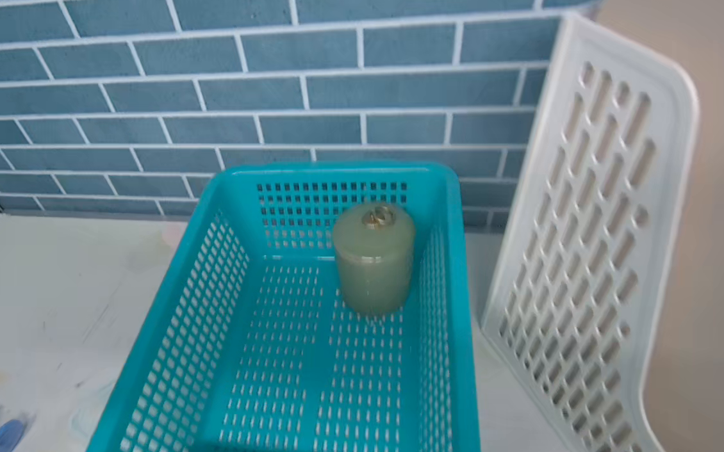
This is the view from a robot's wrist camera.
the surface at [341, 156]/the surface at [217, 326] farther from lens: The surface at [341, 156].
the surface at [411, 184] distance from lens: 49 cm.
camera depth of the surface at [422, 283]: 48 cm.
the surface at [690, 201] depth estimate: 26 cm.
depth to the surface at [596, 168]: 28 cm.
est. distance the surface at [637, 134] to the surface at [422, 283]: 25 cm.
